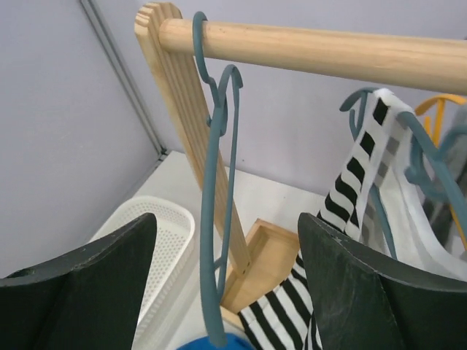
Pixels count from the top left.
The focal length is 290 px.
If the camera pans right, will the grey garment at 438,213 drift toward the middle of the frame? yes
Does a leftward nudge carry the grey garment at 438,213 toward the centre or away from the centre of the image? toward the centre
On which side of the wooden post at 174,71, left or right as the camera sees it, should a brace go so it doesn't tip when the gripper pushes it sideways? left
